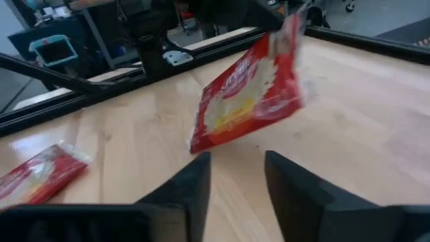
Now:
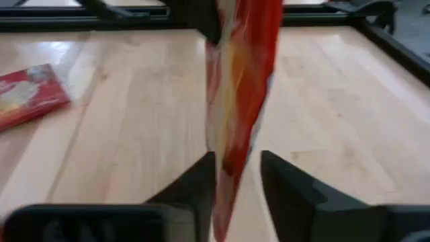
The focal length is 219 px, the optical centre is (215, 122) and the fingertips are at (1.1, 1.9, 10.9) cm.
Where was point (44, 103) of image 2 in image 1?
[63, 175]
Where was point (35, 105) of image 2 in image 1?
[56, 179]
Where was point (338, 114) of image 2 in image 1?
[317, 94]
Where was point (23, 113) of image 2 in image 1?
[47, 189]
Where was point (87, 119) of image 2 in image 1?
[106, 175]
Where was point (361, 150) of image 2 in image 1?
[347, 111]
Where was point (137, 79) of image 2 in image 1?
[138, 129]
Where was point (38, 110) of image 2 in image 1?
[60, 182]
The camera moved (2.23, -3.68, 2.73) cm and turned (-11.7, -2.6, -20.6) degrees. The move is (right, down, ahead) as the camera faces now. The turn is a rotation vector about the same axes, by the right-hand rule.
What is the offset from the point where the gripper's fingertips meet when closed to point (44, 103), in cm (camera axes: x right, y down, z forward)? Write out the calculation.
In image 1: (63, 175)
Lens distortion: small
With the camera's turn undone = (63, 175) rotated by (11.7, 2.6, 20.6) degrees = (77, 77)
Parallax in x = 77 − 44 = 33 px
Pixels from centre = 77 − 215 = -138 px
Depth = (focal length × move right − pixels from centre × move ahead) ÷ parallax = (219 × 2.23 − (-138) × 2.73) ÷ 33 = (488.37 − (-376.74)) ÷ 33 = 865.11 ÷ 33 = 26.2 cm
Right of the camera ≈ -20.8 cm
Down from the camera ≈ -2.2 cm
Offset = (right, down, depth) − fingertips = (-20.8, -2.2, 26.2) − (1.1, 1.9, 10.9) = (-21.9, -4.1, 15.3) cm
Is that point where the fingertips would close? no
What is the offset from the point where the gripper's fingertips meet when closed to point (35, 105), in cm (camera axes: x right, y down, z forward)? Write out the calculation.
In image 1: (56, 179)
Lens distortion: small
With the camera's turn undone = (56, 179) rotated by (11.7, 2.6, 20.6) degrees = (70, 78)
Parallax in x = 70 − 35 = 35 px
Pixels from centre = 70 − 215 = -145 px
Depth = (focal length × move right − pixels from centre × move ahead) ÷ parallax = (219 × 2.23 − (-145) × 2.73) ÷ 35 = (488.37 − (-395.85)) ÷ 35 = 884.22 ÷ 35 = 25.3 cm
Right of the camera ≈ -21.2 cm
Down from the camera ≈ -2.0 cm
Offset = (right, down, depth) − fingertips = (-21.2, -2.0, 25.3) − (1.1, 1.9, 10.9) = (-22.3, -3.9, 14.4) cm
Is that point where the fingertips would close? no
